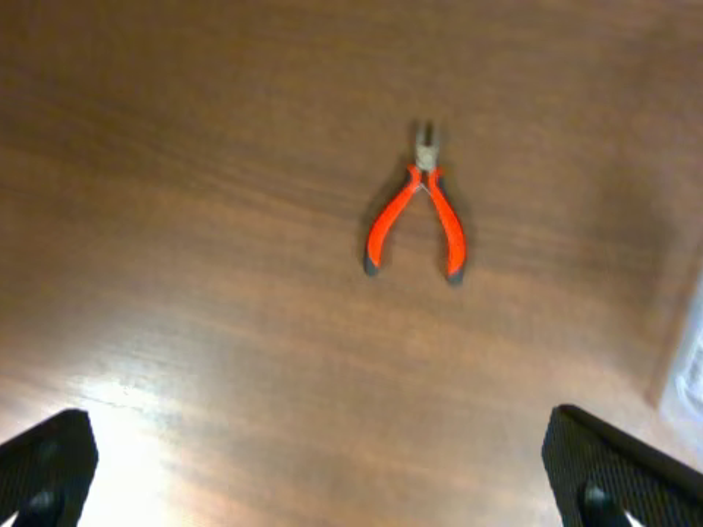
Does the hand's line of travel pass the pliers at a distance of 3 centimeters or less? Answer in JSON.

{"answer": false}

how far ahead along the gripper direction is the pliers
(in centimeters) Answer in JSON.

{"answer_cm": 25.0}

